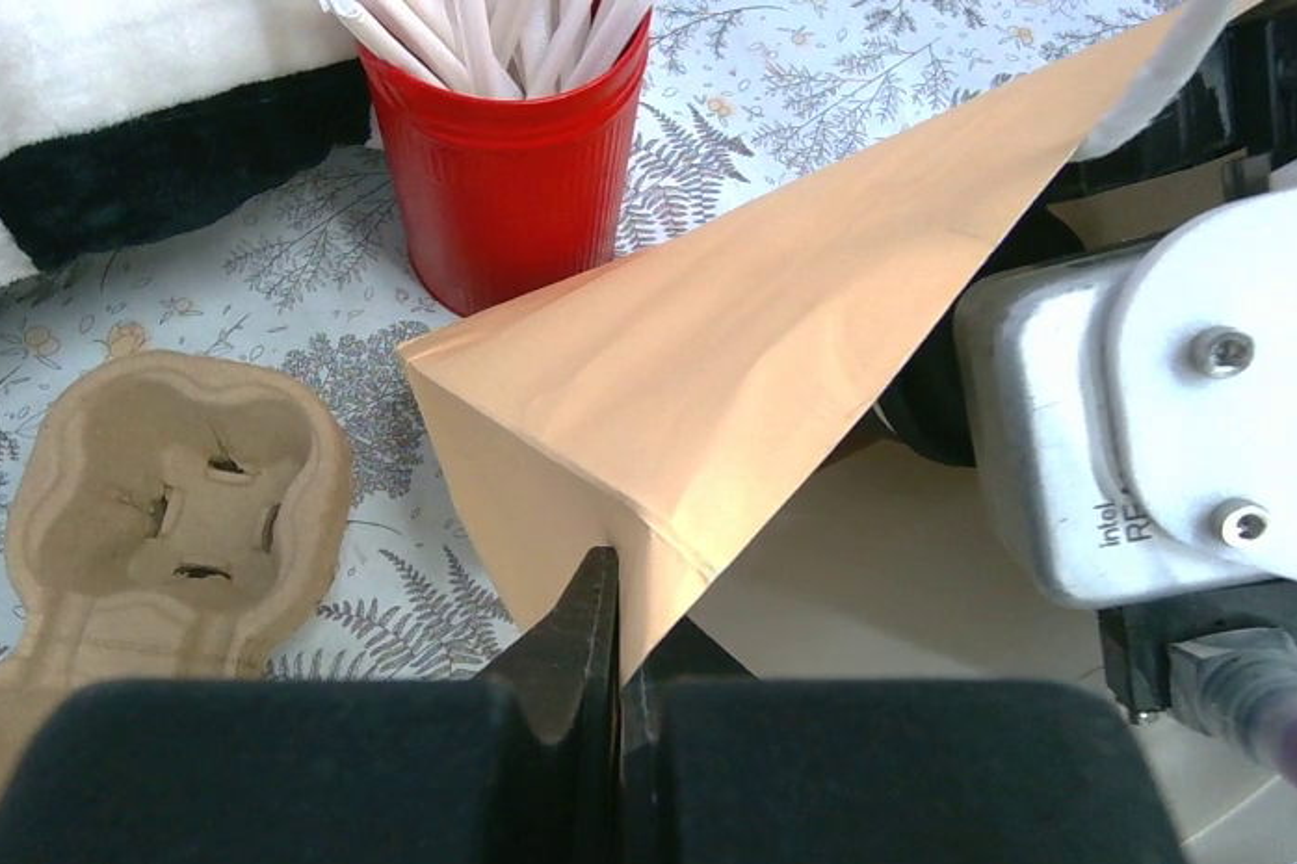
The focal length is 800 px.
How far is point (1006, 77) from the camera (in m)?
0.497
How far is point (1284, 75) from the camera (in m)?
0.132
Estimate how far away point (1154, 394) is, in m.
0.087
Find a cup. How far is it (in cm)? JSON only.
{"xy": [508, 166], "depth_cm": 28.4}
